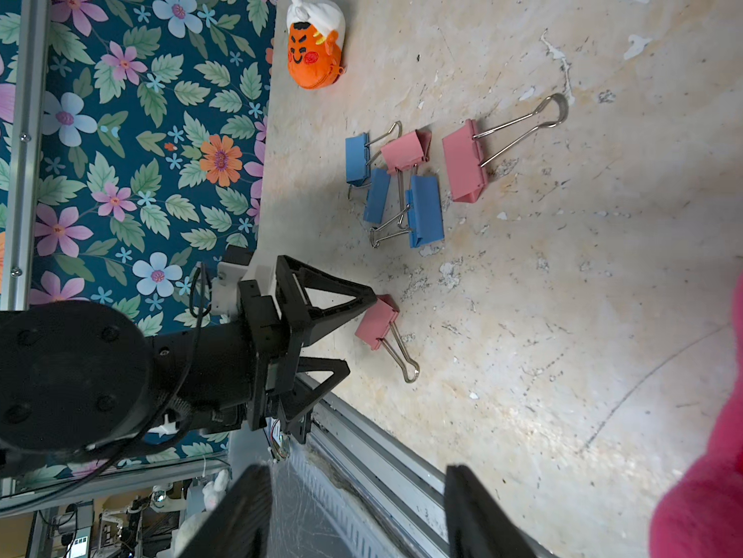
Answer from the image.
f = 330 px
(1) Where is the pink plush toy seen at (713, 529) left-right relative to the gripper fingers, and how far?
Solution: Right by 10.2 centimetres.
